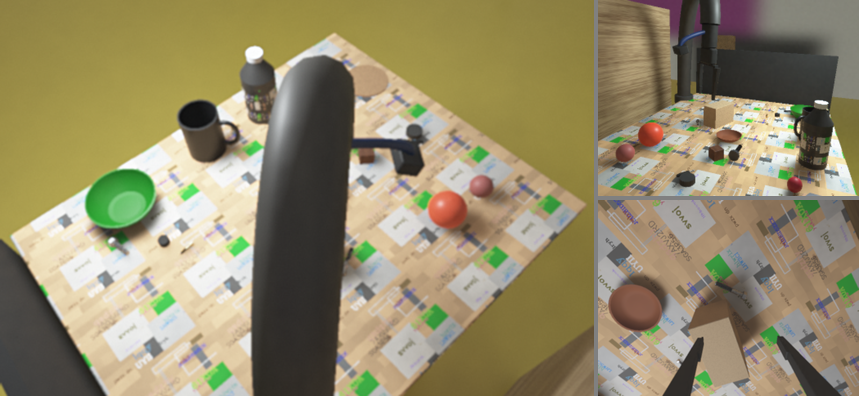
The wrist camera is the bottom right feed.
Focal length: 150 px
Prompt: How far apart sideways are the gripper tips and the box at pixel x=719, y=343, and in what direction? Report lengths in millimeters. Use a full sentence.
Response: The left-right offset of the box at pixel x=719, y=343 with respect to the end effector is 25 mm to the left.

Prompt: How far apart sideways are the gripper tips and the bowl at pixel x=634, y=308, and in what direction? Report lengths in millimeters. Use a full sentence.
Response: The left-right offset of the bowl at pixel x=634, y=308 with respect to the end effector is 165 mm to the left.

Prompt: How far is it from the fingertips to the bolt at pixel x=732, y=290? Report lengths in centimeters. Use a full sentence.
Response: The straight-line distance between the gripper tips and the bolt at pixel x=732, y=290 is 9.5 cm.

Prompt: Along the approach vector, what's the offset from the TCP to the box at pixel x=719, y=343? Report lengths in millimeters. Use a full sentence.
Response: For the fingertips to be even with the box at pixel x=719, y=343, the arm must advance 26 mm.

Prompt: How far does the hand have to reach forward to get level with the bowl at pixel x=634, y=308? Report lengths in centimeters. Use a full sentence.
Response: The gripper's remaining advance to be level with the bowl at pixel x=634, y=308 is 9.0 cm.

